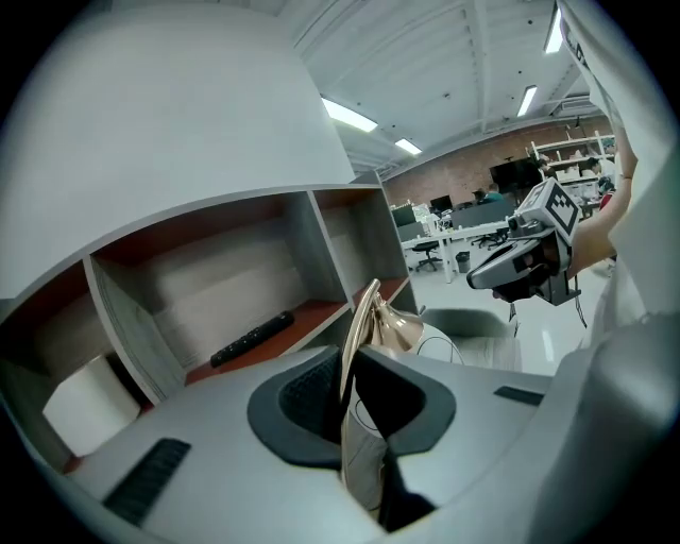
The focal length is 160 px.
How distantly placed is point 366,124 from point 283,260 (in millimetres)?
2434

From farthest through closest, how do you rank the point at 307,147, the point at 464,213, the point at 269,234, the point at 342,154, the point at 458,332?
the point at 464,213 → the point at 342,154 → the point at 458,332 → the point at 307,147 → the point at 269,234

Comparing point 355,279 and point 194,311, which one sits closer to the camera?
point 194,311

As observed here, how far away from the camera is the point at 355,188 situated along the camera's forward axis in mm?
336

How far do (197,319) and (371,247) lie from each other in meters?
0.486

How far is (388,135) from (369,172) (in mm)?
3782

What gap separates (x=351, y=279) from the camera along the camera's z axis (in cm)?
48.9

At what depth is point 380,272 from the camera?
1.732 feet

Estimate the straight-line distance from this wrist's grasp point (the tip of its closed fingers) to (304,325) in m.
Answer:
0.163

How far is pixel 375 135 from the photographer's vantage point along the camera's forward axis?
277.9cm

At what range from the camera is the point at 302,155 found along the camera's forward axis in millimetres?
406

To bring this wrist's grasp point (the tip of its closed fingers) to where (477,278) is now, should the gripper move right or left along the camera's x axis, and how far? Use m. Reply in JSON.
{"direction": "right", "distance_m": 0.175}

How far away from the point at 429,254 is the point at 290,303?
3.958 metres

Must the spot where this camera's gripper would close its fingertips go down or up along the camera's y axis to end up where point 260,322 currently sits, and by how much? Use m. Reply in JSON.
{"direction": "down", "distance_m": 0.053}

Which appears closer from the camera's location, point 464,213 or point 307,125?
point 307,125

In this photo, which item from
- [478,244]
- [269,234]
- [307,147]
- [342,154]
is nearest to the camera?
[269,234]

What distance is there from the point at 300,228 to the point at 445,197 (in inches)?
206.64

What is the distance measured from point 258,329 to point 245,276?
111mm

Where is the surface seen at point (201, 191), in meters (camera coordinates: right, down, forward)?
(-0.274, -0.154, 0.236)

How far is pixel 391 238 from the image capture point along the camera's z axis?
456mm

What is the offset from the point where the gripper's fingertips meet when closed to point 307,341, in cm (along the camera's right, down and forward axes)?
(-5.8, 5.2, 11.2)

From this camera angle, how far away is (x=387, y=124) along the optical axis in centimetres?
245.8

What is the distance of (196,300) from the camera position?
223 mm

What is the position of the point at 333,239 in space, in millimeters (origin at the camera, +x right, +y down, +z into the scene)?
(-24, -88, 453)

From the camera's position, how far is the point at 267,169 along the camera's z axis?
0.333m

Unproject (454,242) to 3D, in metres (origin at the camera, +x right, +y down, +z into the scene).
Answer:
(3.348, -0.817, 4.160)
